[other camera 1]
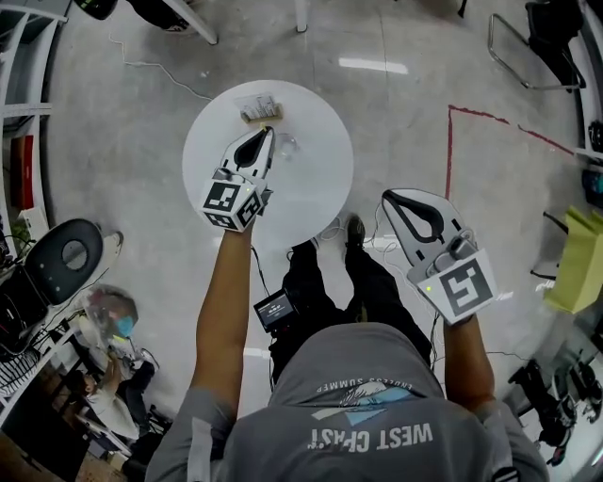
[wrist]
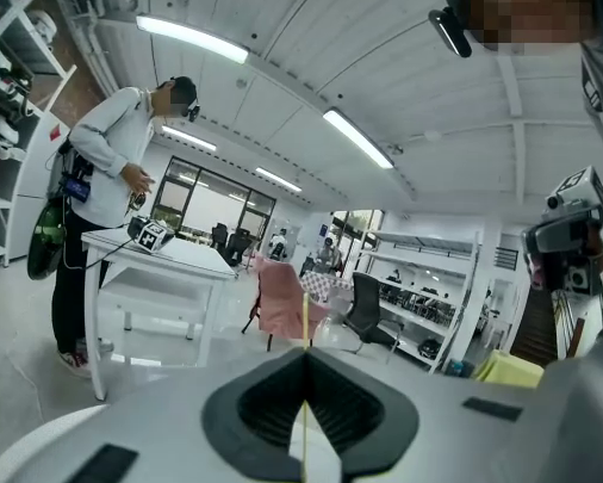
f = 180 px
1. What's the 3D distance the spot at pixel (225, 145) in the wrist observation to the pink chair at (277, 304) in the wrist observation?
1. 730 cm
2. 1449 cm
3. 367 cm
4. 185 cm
3
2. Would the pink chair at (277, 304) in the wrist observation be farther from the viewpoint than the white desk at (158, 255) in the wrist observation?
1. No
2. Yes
2
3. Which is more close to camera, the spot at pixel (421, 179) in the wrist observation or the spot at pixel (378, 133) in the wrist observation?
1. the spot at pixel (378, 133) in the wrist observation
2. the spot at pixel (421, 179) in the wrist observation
1
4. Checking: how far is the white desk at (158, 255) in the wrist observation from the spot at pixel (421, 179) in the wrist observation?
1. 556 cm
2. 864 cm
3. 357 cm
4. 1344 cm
3
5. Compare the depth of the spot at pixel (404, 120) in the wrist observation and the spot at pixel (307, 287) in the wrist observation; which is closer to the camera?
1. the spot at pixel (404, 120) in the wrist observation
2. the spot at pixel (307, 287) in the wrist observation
1
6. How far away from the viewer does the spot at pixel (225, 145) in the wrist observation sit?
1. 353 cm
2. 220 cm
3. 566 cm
1
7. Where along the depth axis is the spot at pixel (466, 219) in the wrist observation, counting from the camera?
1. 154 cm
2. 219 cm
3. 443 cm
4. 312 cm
3
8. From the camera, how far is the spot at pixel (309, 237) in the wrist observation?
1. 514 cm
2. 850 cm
1
